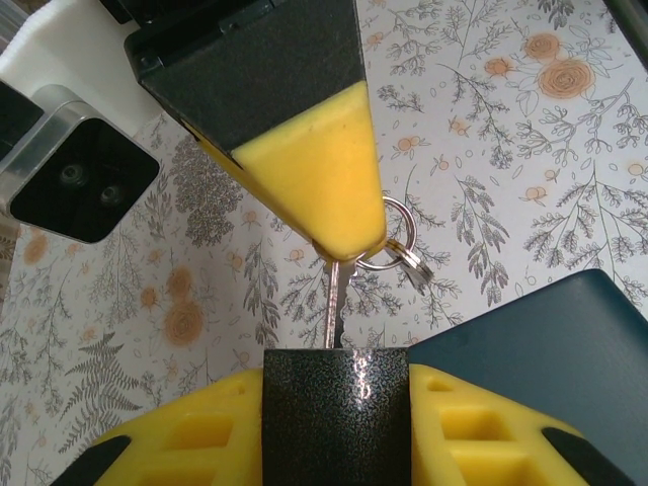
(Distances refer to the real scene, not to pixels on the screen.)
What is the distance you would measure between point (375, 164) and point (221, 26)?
0.189 feet

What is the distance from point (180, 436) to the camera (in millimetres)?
72

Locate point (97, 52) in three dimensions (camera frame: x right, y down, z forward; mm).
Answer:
(-74, -62, 125)

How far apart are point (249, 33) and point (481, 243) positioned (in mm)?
255

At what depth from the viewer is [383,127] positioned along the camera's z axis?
371mm

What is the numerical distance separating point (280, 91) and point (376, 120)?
0.303m

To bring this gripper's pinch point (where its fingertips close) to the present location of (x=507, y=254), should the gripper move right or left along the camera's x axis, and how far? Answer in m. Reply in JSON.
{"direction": "right", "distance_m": 0.133}

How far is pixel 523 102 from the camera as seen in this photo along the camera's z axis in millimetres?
330

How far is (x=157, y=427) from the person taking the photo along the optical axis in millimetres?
69

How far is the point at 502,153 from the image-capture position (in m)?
0.321

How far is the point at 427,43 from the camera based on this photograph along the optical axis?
1.269 feet

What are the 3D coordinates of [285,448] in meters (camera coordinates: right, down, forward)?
(-0.009, 0.041, 0.079)

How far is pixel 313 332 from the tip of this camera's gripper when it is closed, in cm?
23.7

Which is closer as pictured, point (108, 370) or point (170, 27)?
point (170, 27)

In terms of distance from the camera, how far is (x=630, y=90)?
0.302 metres

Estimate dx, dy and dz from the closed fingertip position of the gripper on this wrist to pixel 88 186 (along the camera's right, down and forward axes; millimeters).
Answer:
(-83, -54, 39)

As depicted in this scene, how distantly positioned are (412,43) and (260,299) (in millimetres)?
293

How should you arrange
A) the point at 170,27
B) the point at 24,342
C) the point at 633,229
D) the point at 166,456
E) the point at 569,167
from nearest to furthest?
the point at 166,456 → the point at 170,27 → the point at 633,229 → the point at 569,167 → the point at 24,342

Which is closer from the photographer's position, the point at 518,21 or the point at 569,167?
the point at 569,167

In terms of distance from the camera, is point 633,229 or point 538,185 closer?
point 633,229

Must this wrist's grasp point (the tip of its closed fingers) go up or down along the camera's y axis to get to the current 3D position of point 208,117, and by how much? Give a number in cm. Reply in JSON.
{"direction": "up", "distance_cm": 6.4}

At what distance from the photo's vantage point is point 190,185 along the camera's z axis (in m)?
0.435

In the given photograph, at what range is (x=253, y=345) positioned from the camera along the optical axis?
0.342m

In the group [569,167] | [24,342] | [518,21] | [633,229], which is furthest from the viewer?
[24,342]

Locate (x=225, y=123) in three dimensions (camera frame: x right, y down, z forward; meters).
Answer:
(-0.024, -0.028, 0.091)

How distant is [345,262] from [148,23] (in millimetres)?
87

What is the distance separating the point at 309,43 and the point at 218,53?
2.3cm
